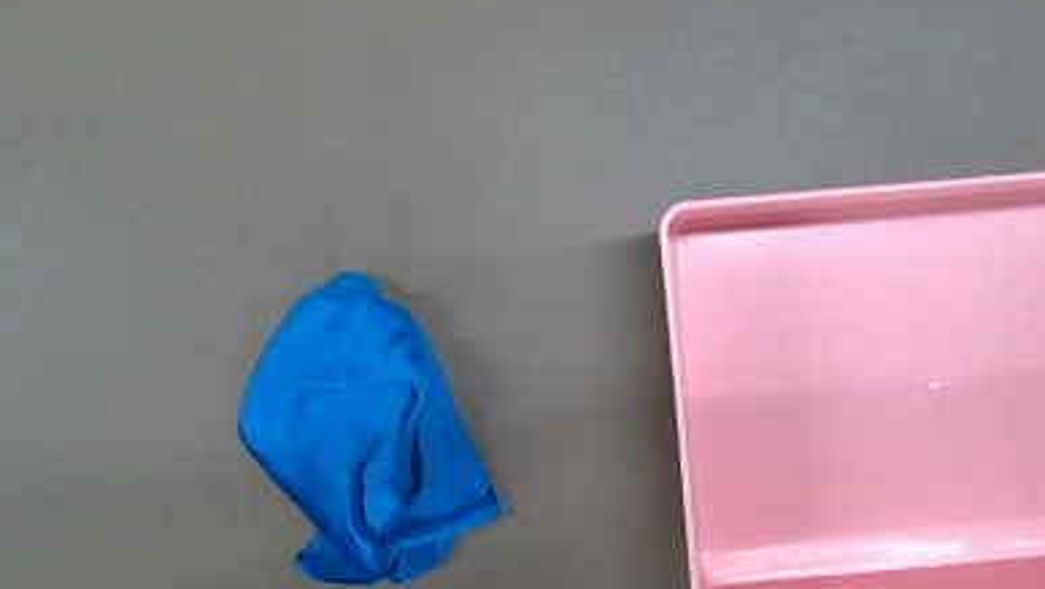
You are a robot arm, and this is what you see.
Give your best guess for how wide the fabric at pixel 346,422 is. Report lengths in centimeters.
Probably around 12 cm.

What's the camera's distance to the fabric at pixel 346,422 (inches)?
Roughly 24 in.

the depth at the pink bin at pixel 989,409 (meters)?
It's 0.63 m away.

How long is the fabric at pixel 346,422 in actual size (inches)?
My estimate is 7 in.

